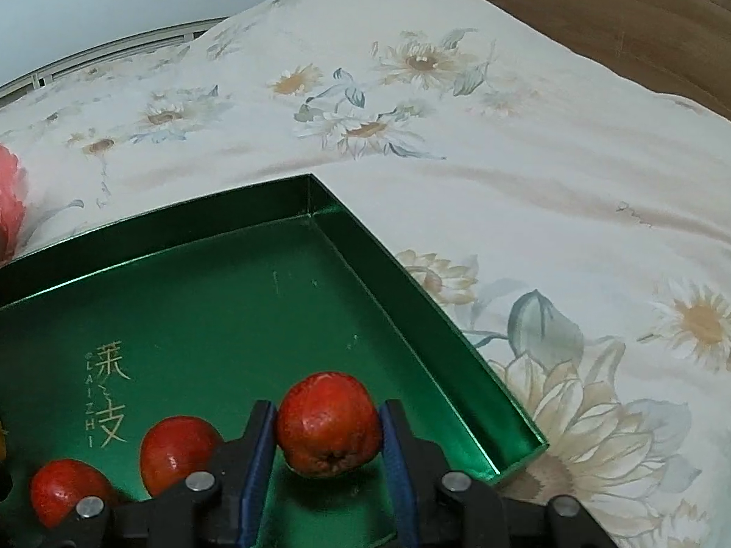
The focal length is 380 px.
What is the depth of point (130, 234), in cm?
21.8
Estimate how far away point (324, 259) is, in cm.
22.6
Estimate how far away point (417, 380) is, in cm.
16.5
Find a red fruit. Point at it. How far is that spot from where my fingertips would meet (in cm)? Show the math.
Where the fingertips would meet: pixel (329, 416), depth ≈ 12.9 cm
Red fruit: pixel (329, 432), depth ≈ 10.2 cm
Forward = object depth - fingertip depth = 10.2 - 12.9 = -2.7 cm
Right of the fingertips ≈ 0.0 cm
Down from the fingertips ≈ -0.3 cm
Total distance = √(forward² + right² + down²) = √((-2.7)² + 0.0² + (-0.3)²) = 2.7 cm
